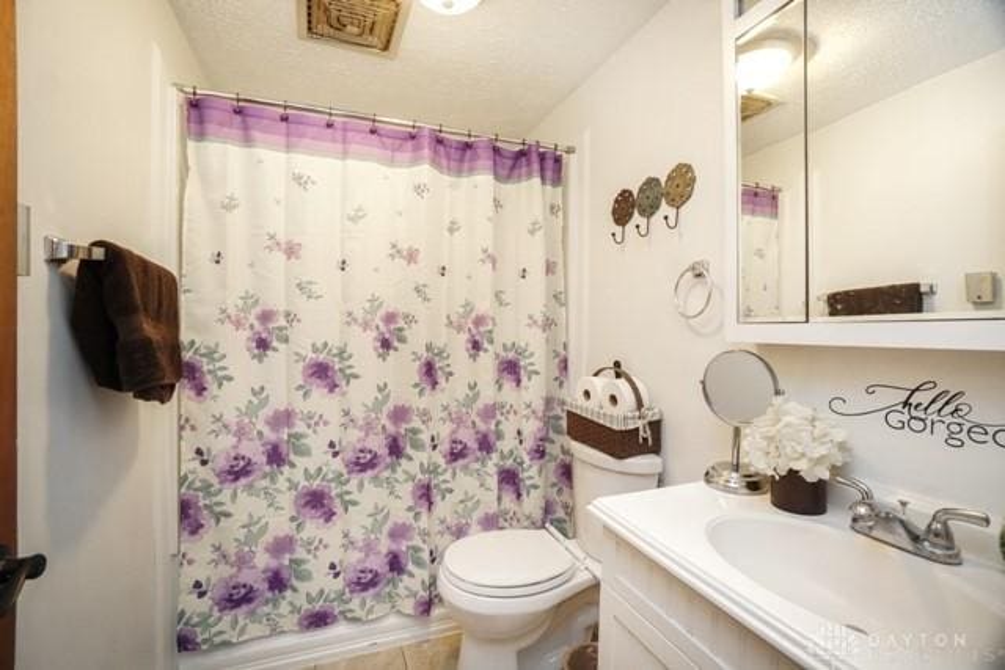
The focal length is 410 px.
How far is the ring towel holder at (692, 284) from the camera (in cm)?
120.8
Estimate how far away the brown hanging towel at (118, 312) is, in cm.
85.6
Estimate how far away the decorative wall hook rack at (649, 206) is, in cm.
139.1
